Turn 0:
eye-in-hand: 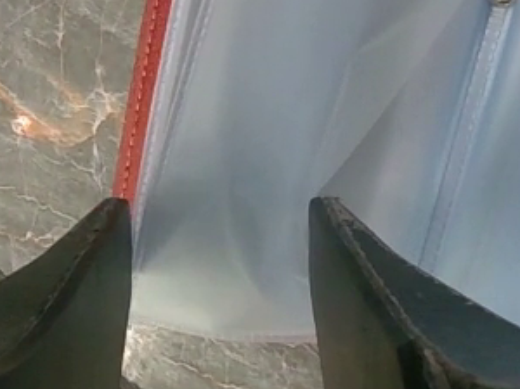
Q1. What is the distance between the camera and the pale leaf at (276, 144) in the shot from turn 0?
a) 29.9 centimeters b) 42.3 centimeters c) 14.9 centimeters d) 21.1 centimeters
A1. c

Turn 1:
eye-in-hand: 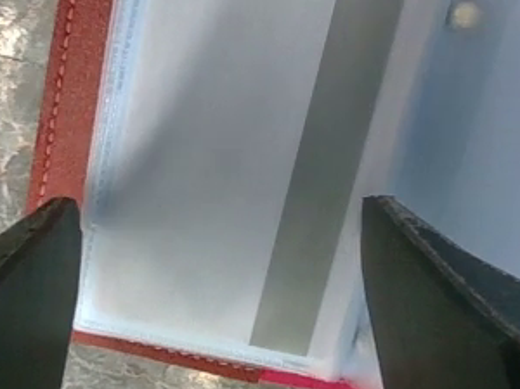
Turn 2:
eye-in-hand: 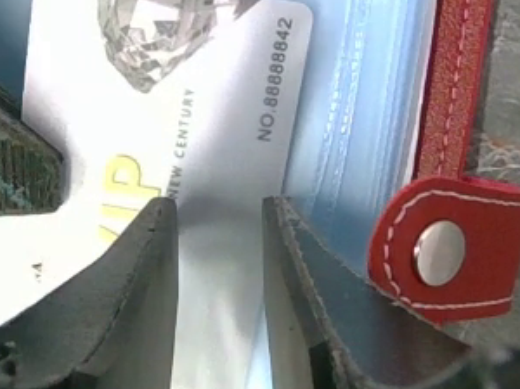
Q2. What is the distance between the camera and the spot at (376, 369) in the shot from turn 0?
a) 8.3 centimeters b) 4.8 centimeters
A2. a

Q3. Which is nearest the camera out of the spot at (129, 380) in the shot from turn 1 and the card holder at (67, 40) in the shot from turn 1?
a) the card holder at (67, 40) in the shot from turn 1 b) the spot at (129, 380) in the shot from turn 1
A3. a

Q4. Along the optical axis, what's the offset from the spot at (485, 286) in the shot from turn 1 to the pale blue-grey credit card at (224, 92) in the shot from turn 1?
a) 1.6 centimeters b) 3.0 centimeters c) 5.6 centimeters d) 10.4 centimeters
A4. c

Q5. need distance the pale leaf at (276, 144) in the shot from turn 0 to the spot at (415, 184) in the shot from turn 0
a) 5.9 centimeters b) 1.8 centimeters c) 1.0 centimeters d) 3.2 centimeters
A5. d

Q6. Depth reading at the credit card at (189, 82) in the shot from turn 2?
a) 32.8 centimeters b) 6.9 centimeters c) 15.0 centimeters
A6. c

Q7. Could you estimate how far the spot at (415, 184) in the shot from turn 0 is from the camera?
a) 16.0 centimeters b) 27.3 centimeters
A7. a

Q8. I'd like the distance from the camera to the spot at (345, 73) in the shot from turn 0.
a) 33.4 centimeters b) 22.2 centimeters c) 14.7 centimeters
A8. c

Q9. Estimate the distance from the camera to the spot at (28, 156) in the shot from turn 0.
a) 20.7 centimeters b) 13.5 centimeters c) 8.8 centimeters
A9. a

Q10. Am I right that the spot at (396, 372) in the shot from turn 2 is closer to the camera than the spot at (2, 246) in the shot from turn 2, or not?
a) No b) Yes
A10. b

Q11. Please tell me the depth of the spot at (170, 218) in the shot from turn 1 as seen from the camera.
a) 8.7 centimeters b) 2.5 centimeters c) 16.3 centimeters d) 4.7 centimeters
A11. c

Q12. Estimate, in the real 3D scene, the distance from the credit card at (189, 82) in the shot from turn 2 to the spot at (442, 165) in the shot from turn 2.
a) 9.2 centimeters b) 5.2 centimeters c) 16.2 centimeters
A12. b

